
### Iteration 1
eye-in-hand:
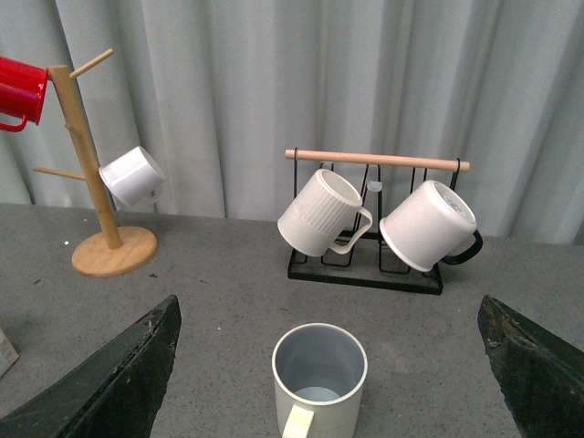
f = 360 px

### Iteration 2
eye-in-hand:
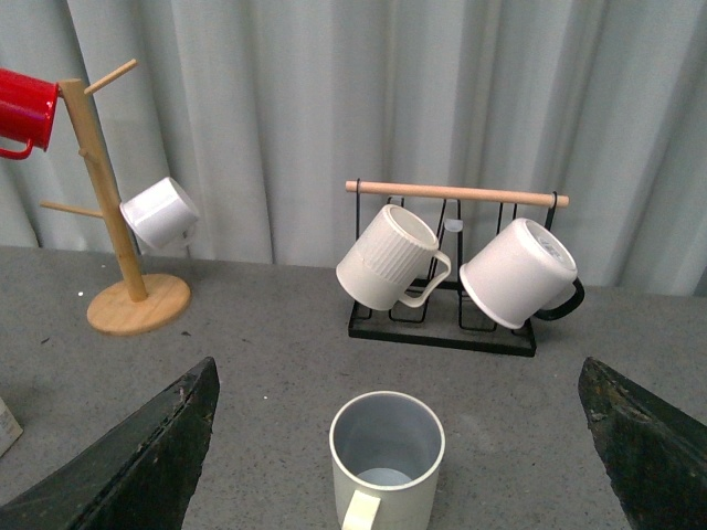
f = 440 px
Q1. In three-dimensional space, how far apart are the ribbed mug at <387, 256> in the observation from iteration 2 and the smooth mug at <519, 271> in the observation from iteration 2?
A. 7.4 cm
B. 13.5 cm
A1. B

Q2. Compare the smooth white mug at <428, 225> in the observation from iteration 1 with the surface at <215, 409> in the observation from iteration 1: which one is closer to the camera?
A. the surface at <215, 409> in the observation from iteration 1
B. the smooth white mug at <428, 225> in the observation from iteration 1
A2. A

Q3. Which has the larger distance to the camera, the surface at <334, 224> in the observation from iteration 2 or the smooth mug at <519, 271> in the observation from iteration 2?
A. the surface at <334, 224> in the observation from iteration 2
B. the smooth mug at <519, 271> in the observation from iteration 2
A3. A

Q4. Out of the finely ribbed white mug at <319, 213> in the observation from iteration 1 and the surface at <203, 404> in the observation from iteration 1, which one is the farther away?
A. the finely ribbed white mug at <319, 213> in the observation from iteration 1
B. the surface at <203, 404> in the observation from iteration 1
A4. A

